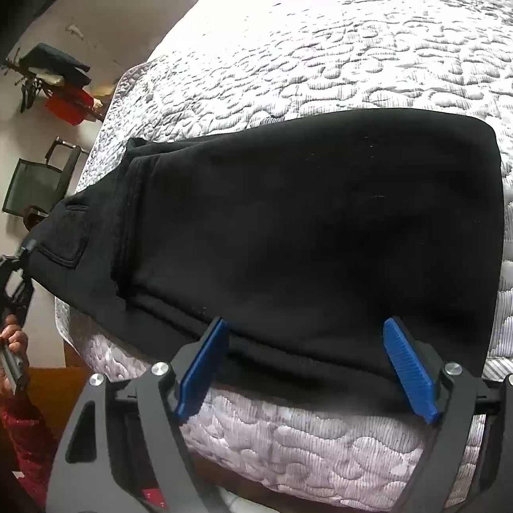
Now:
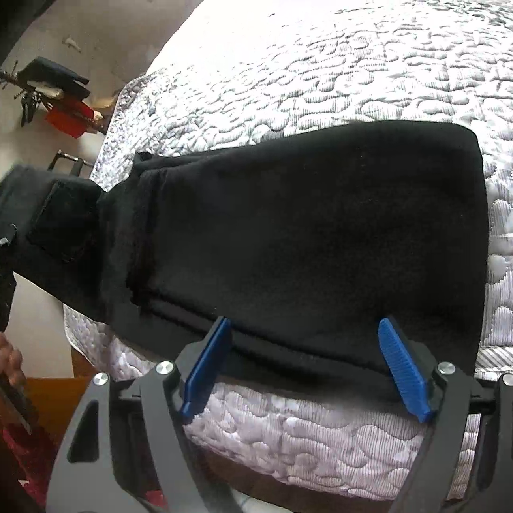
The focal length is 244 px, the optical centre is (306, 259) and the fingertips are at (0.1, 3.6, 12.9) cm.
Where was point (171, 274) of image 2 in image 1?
[159, 268]
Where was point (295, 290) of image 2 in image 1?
[294, 290]
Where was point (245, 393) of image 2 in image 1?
[233, 398]
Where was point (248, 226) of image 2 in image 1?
[242, 218]
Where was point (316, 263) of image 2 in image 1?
[316, 260]
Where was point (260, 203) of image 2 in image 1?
[255, 192]
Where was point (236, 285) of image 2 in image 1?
[230, 282]
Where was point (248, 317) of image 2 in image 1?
[244, 318]
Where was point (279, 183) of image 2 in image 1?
[278, 171]
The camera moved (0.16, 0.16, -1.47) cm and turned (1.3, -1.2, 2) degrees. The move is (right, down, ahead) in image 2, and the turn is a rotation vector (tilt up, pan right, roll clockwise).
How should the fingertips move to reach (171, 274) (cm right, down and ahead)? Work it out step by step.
Same point in image 1: (159, 268)
Lens distortion: too large to triangulate
Depth by eye ~ 18.0 cm
Right of the camera ~ -11.3 cm
Down from the camera ~ 1.2 cm
From the fingertips = (right, down, depth) - fingertips = (-11.3, 1.2, 18.0) - (0.1, 3.6, 12.9) = (-11.4, -2.4, 5.1) cm
Between the fingers? no
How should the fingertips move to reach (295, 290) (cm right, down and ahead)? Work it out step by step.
Same point in image 1: (294, 290)
Lens distortion: small
Without the rotation = (294, 290) rotated by (-1.3, 1.2, -2) degrees = (300, 296)
Parallax in y = 296 - 290 = 6 px, too small to triangulate
Depth by eye ~ 13.8 cm
Right of the camera = (x - centre x) * depth / focal length = (295 - 306) * 13.8 / 244 = -0.6 cm
Down from the camera = (y - centre y) * depth / focal length = (290 - 259) * 13.8 / 244 = 1.8 cm
From the fingertips = (right, down, depth) - fingertips = (-0.6, 1.8, 13.8) - (0.1, 3.6, 12.9) = (-0.7, -1.8, 0.9) cm
Between the fingers? maybe
